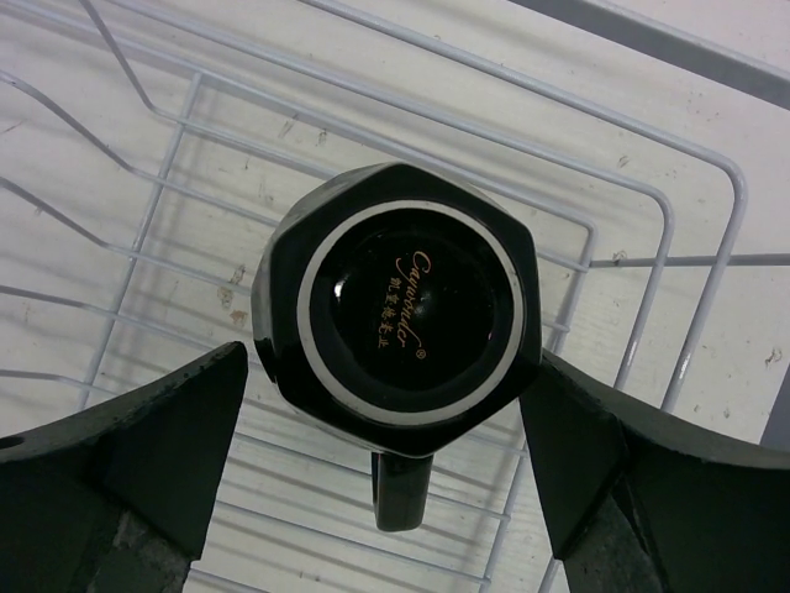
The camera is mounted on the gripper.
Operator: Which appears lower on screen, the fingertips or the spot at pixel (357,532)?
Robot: The spot at pixel (357,532).
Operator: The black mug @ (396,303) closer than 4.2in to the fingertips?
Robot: Yes.
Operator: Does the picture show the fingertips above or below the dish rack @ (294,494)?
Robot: Above.
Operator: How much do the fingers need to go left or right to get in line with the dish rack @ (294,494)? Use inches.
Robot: 1.7 left
